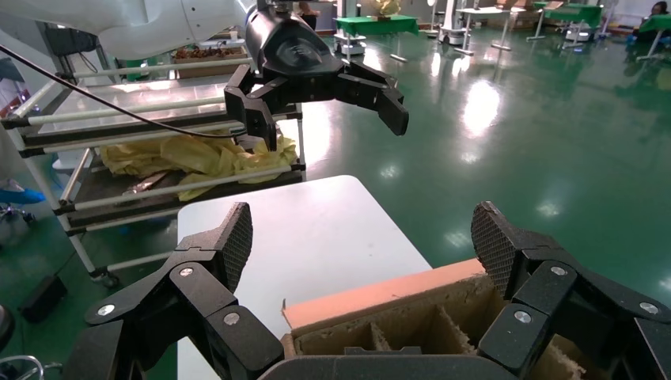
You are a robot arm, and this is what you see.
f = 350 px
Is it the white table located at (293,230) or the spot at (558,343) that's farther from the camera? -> the white table located at (293,230)
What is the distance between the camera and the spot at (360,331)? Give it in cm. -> approximately 42.2 centimeters
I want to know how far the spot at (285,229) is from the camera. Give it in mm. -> approximately 966 millimeters
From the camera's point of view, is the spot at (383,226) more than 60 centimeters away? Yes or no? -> yes
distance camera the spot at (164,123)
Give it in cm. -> approximately 137.5 centimeters
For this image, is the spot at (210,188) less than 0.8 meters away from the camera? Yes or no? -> no
